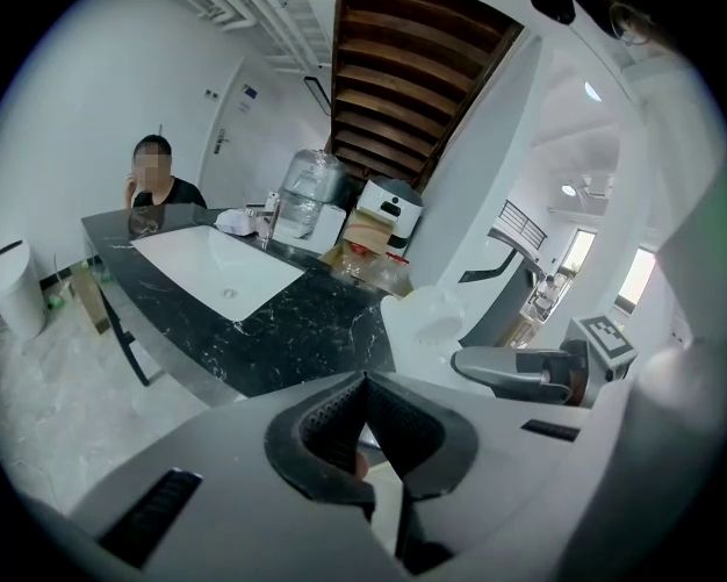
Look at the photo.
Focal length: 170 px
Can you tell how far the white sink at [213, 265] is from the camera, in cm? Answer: 34.1 cm
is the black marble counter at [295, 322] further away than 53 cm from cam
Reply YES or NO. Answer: NO
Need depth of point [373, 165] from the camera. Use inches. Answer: 84.9 in
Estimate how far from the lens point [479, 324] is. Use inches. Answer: 44.4 in
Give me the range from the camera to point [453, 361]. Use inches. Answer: 6.2 in
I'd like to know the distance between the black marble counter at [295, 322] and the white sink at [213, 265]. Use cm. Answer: 26.1 cm
